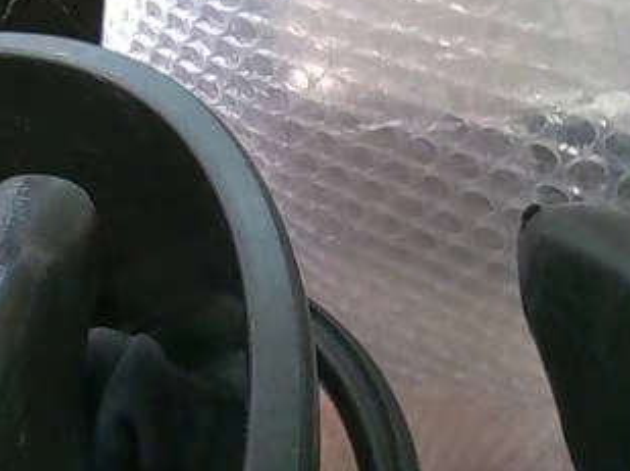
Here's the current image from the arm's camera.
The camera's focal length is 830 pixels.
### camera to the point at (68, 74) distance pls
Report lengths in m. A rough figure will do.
Approximately 0.22 meters.

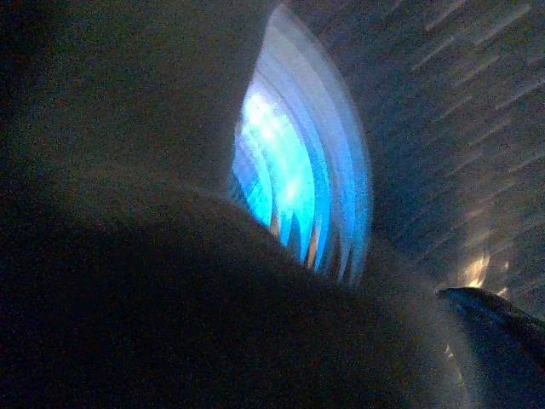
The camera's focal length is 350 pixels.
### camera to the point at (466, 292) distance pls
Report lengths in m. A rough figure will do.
Approximately 0.08 meters.

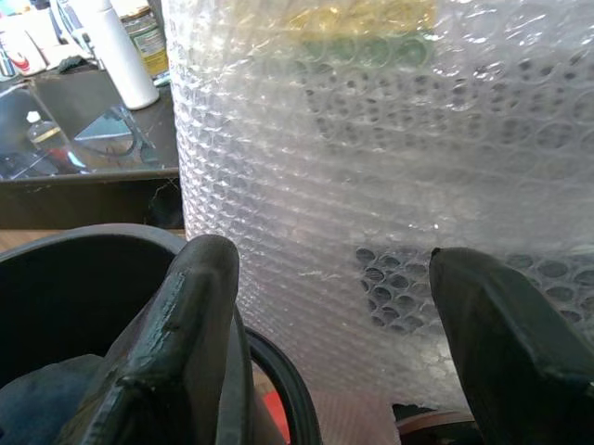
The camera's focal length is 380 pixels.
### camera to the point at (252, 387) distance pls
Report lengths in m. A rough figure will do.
Approximately 0.13 meters.

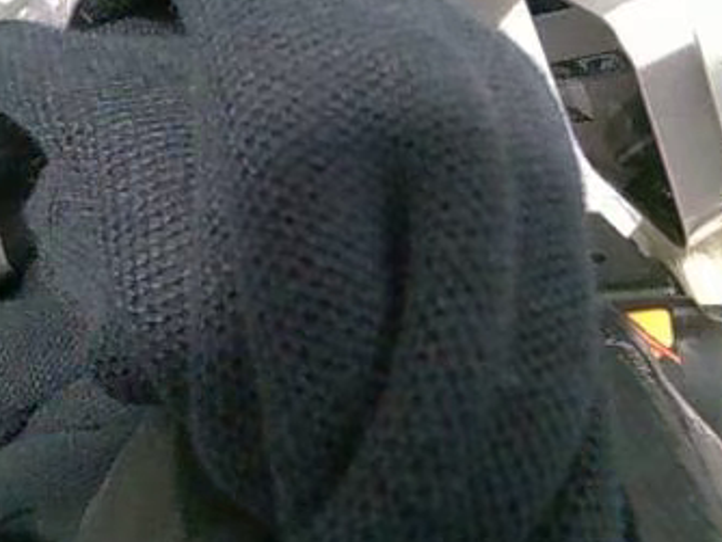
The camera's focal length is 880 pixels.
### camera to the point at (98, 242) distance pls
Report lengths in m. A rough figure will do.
Approximately 0.06 meters.

